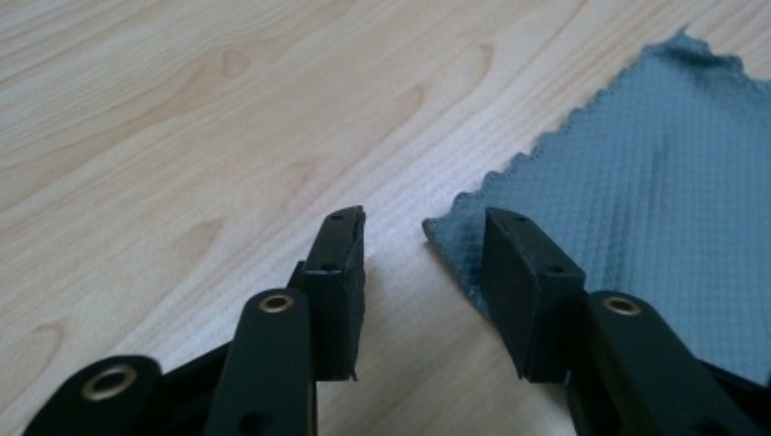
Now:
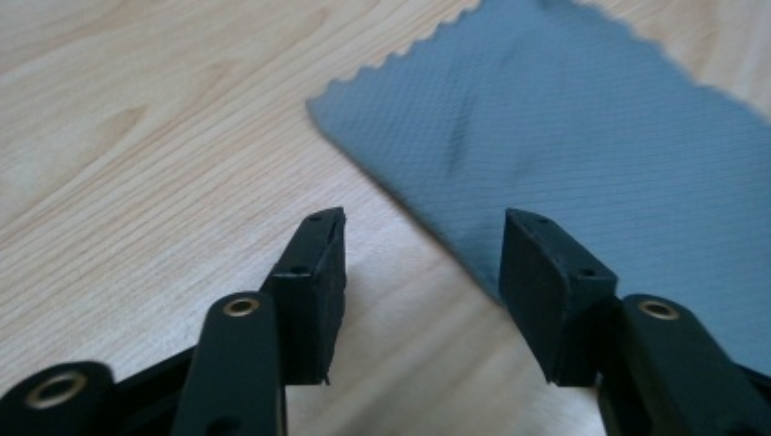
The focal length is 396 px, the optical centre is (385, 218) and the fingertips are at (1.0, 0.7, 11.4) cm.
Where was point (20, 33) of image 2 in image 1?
[87, 120]
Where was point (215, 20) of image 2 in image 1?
[295, 100]
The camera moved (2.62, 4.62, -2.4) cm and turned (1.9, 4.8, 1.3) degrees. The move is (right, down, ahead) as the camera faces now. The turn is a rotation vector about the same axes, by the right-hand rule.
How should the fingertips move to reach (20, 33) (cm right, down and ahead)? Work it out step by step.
Match in image 1: (87, 120)
Lens distortion: small
Corrected for the turn = (87, 120) rotated by (-1.9, -4.8, -1.3) degrees = (32, 135)
Shift in y = 135 - 33 = 102 px
Pixels from centre = 135 - 218 = -83 px
Depth = (focal length · move down - pixels from centre · move ahead) / shift = (396 · 4.62 - (-83) · (-2.4)) / 102 = (1829.52 - 199.2) / 102 = 1630.32 / 102 = 16.0 cm
Right of the camera = (x - centre x) · depth / focal length = (20 - 385) · 16.0 / 396 = -14.7 cm
Down from the camera = (y - centre y) · depth / focal length = (33 - 218) · 16.0 / 396 = -7.5 cm
From the fingertips = (right, down, depth) - fingertips = (-14.7, -7.5, 16.0) - (1.0, 0.7, 11.4) = (-15.7, -8.2, 4.6) cm
Between the fingers? no
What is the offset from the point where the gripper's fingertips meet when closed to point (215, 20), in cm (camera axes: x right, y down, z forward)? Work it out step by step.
Match in image 1: (295, 100)
Lens distortion: small
Corrected for the turn = (295, 100) rotated by (-1.9, -4.8, -1.3) degrees = (258, 114)
Shift in y = 114 - 20 = 94 px
Pixels from centre = 114 - 218 = -104 px
Depth = (focal length · move down - pixels from centre · move ahead) / shift = (396 · 4.62 - (-104) · (-2.4)) / 94 = (1829.52 - 249.6) / 94 = 1579.92 / 94 = 16.8 cm
Right of the camera = (x - centre x) · depth / focal length = (215 - 385) · 16.8 / 396 = -7.2 cm
Down from the camera = (y - centre y) · depth / focal length = (20 - 218) · 16.8 / 396 = -8.4 cm
From the fingertips = (right, down, depth) - fingertips = (-7.2, -8.4, 16.8) - (1.0, 0.7, 11.4) = (-8.2, -9.1, 5.4) cm
Between the fingers? no
